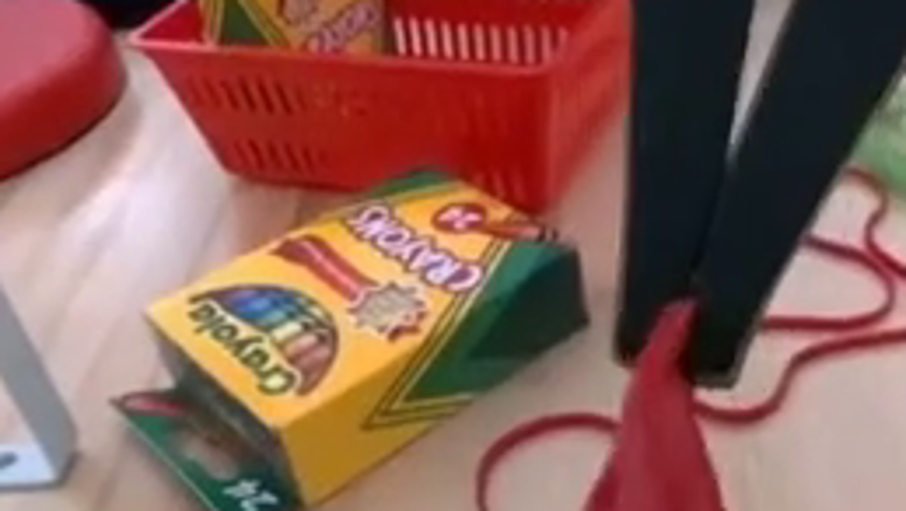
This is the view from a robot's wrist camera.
**Question:** How long is the crayon box seen at <344, 334> from one end to the other?
Options: 4.8 inches | 2.5 inches
**Answer:** 4.8 inches

**Question:** What's the depth of the crayon box seen at <344, 334> in this frame?
Options: 77.8 inches | 21.6 inches | 41.0 inches | 11.4 inches
**Answer:** 11.4 inches

**Question:** how far the crayon box seen at <344, 334> from the red basket seen at <484, 99>
Options: 3.6 inches | 2.2 inches
**Answer:** 3.6 inches

